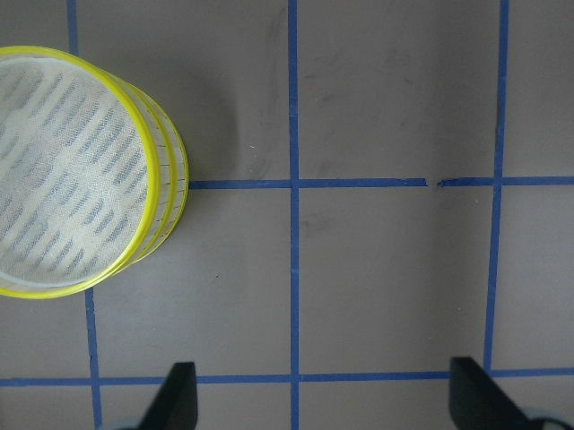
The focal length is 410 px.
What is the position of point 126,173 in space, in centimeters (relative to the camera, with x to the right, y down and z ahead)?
(-15.4, -3.6, 38.6)

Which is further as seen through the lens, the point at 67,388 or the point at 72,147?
the point at 67,388

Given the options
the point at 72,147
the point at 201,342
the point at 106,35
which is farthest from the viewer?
the point at 201,342

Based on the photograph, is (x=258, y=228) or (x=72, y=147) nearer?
(x=72, y=147)

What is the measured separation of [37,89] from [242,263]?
0.884ft

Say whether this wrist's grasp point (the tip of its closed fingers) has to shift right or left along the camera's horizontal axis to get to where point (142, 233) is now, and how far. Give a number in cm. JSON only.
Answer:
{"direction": "left", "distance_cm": 14.0}

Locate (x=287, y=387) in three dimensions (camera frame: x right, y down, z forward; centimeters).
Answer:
(-0.6, 21.6, 51.1)

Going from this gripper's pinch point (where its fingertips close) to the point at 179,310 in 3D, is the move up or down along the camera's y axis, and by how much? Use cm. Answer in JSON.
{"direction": "down", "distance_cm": 5.7}

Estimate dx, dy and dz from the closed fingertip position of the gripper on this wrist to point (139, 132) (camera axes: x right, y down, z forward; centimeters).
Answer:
(-13.9, -12.7, 18.6)

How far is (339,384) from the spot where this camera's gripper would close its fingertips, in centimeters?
38.6

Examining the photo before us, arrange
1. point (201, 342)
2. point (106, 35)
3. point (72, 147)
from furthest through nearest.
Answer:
point (201, 342) > point (106, 35) > point (72, 147)

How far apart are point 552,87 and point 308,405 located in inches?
18.64

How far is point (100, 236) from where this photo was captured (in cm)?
39.3

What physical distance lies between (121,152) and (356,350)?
0.348 meters

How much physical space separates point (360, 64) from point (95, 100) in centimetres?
27.5

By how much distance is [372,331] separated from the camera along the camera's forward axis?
503 millimetres

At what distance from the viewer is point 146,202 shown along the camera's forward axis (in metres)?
0.353

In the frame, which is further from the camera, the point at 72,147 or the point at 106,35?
the point at 106,35

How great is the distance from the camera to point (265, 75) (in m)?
0.461

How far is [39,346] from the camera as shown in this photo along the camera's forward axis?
498 millimetres

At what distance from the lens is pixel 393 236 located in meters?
0.487

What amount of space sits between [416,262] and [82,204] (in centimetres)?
36.6

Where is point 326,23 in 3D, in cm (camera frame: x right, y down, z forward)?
(3.7, -20.7, 45.4)

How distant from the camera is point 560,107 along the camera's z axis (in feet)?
1.542

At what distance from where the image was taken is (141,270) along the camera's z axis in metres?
0.488

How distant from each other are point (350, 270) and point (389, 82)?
22.1 cm

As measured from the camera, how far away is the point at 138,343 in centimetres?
50.0
